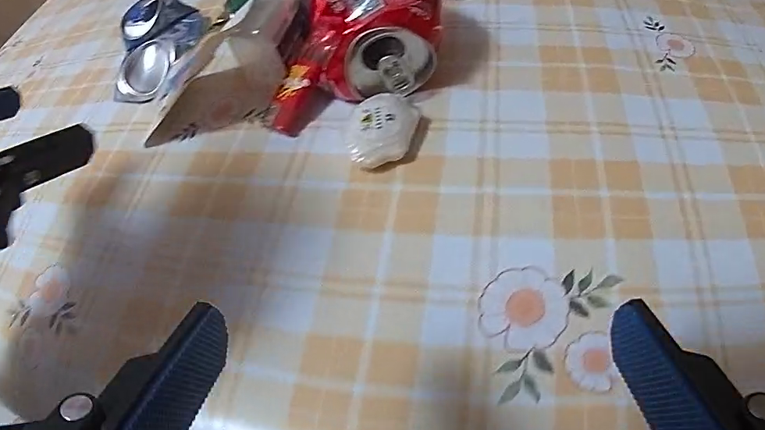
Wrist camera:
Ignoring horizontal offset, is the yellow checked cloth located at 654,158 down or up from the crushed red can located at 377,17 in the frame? down
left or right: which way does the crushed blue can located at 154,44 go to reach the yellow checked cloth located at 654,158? right
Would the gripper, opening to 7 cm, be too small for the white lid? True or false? false
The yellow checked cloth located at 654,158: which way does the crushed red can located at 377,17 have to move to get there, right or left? right
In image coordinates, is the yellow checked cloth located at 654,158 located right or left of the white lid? right
